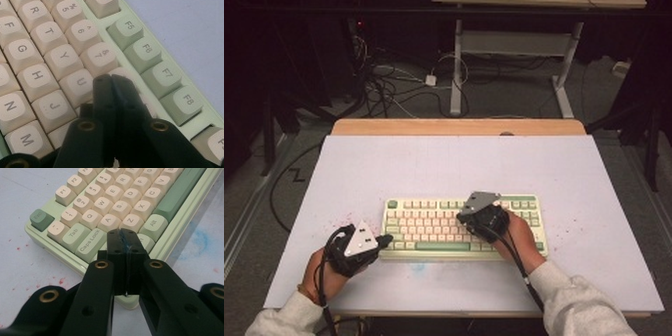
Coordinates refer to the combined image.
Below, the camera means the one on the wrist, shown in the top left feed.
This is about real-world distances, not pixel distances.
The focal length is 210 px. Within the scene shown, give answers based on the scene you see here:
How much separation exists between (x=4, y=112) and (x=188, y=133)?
98mm

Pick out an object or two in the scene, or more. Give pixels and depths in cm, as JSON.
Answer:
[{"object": "keyboard", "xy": [8, 58], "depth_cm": 11.5}]

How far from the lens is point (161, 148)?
64mm

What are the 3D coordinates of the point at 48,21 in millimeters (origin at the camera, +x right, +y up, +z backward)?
(-39, 38, -127)

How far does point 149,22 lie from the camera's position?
200 millimetres

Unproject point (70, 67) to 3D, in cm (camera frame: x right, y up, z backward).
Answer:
(-2.4, 0.9, -11.7)

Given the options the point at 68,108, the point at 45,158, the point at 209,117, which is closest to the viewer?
the point at 45,158

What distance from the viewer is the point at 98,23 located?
0.14 m

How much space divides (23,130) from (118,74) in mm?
54

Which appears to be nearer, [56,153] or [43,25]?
[56,153]

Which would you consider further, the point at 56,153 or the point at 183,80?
the point at 183,80

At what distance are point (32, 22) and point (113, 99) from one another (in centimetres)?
7.6

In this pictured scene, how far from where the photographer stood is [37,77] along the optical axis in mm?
110

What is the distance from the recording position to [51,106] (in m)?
0.10

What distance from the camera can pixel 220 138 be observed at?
115 mm

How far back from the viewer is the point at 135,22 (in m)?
0.14

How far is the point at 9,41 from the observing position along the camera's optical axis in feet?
0.38
